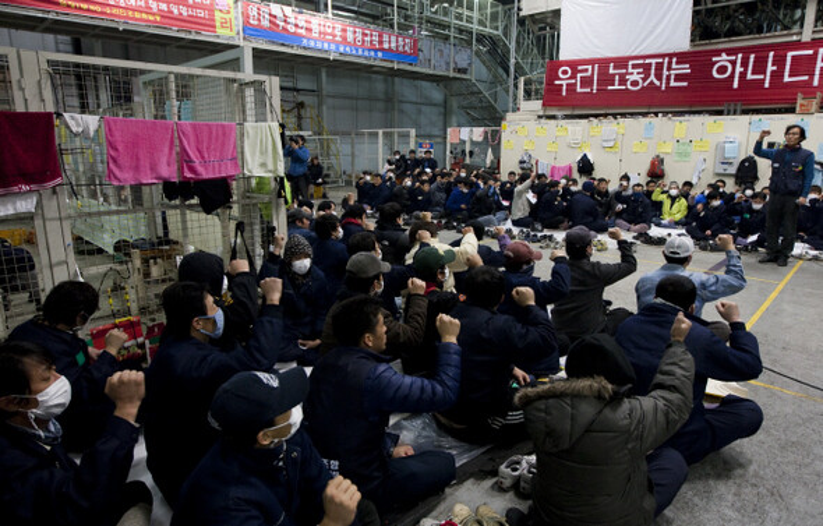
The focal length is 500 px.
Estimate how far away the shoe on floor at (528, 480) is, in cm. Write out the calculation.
Edges: (531, 464), (525, 497)
Real size ≈ 19.0 cm
Apparent size = √((531 - 525)² + (497 - 464)²) = 34 px
Distance = focal length × real size / apparent size = 500 × 19.0 / 34 = 279.4 cm
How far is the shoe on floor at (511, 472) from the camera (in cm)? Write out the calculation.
Edges: (514, 455), (506, 491)
Real size ≈ 21.3 cm
Apparent size = √((514 - 506)² + (491 - 455)²) = 37 px
Distance = focal length × real size / apparent size = 500 × 21.3 / 37 = 287.8 cm
